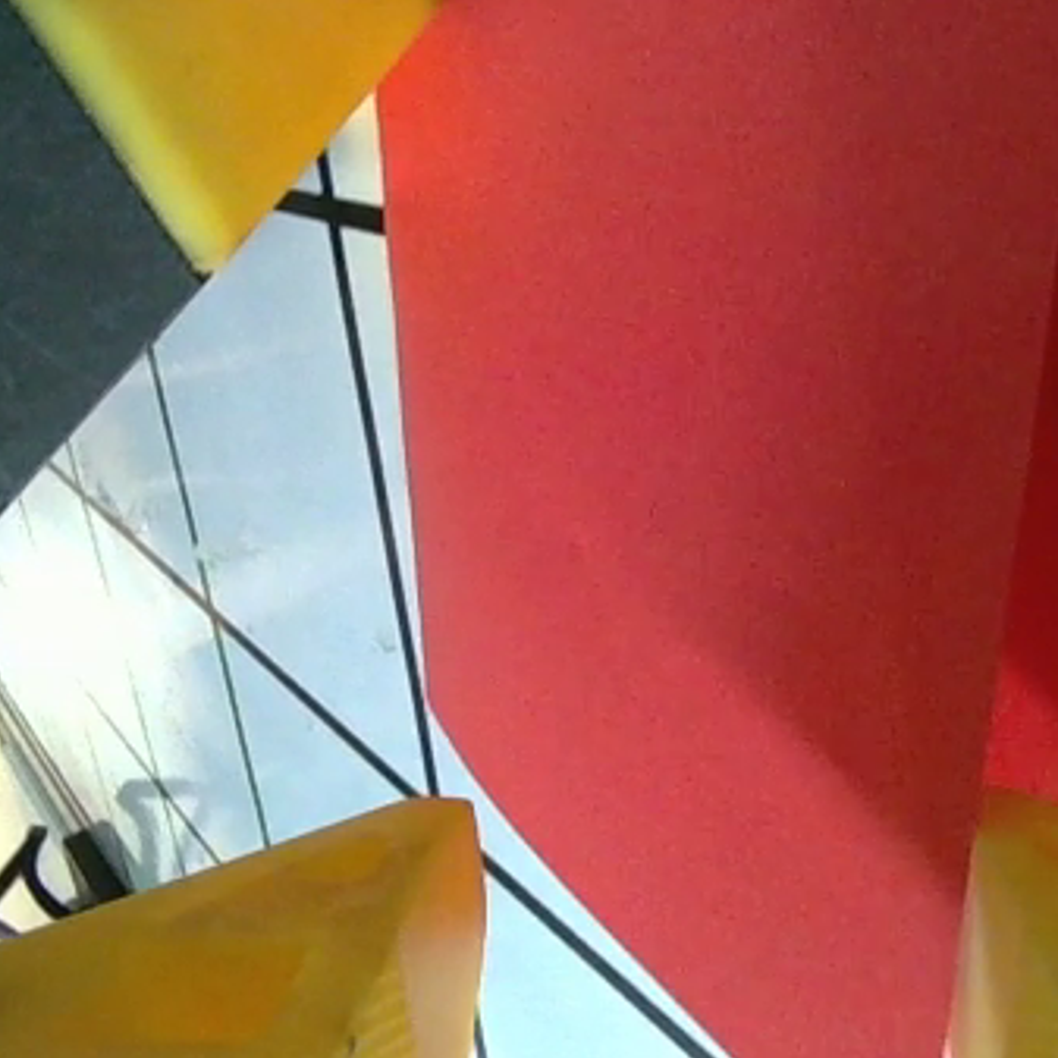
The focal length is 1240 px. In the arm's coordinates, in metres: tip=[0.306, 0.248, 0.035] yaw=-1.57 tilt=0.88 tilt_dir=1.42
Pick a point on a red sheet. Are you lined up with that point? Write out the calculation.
Red sheet: pixel (733, 117)
Where the gripper would land if it went straight down: (886, 747)
Offset right in the picture ≈ -0.018 m
Offset up in the picture ≈ 0.051 m
Picture right, in the arm's axes = (cos(yaw), sin(yaw)) = (cos(-1.57), sin(-1.57)) = (0.001, -1.000)
Picture up, in the arm's axes = (-sin(yaw), cos(yaw)) = (1.000, 0.001)
Move = offset right * picture right + offset up * picture up = -0.018 * (0.001, -1.000) + 0.051 * (1.000, 0.001) = (0.051, 0.018) m
Target = tip + move = (0.306, 0.248) + (0.051, 0.018) = (0.357, 0.266) m
Length of the move = sqrt(0.051^2 + 0.018^2) = 0.054 m
Lined up (within 0.02 m)? 0.054 >= 0.02, so no
